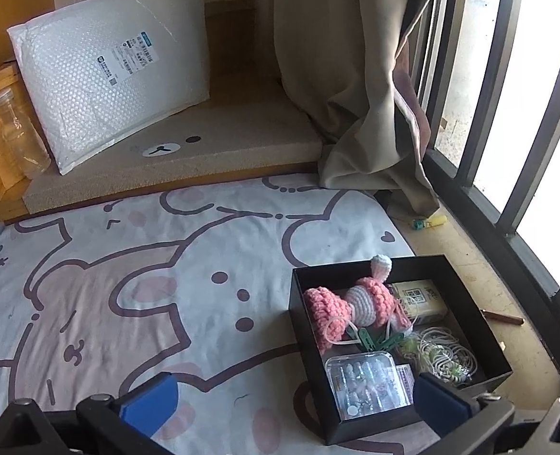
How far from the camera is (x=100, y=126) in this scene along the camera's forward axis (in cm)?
60.6

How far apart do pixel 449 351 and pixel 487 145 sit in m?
0.353

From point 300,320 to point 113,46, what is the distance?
617 mm

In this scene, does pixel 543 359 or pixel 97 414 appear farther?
pixel 543 359

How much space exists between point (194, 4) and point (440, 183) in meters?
0.664

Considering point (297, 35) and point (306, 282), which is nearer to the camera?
point (306, 282)

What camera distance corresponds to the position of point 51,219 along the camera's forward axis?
22.14 inches

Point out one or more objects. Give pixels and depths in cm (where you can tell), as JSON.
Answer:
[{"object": "black box", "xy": [463, 304], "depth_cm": 37.3}, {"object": "QR code", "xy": [418, 300], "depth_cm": 40.4}, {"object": "cartoon-print bedsheet", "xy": [105, 288], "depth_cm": 44.0}, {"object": "pink-and-white crocheted toy", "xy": [351, 305], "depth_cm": 36.1}, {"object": "clear plastic case", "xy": [368, 386]}]

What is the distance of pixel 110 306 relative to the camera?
1.366 ft

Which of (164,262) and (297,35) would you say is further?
(297,35)

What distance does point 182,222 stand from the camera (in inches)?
21.46

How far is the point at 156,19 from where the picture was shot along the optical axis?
637mm

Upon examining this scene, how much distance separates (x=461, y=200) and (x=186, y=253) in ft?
1.467

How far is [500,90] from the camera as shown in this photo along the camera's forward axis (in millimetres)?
440

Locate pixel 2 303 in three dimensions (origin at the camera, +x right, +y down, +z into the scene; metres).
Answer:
(-0.427, 0.092, 0.417)

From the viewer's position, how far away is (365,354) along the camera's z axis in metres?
0.335

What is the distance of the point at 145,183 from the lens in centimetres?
58.6

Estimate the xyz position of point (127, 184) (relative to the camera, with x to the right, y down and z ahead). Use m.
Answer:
(-0.261, -0.082, 0.578)
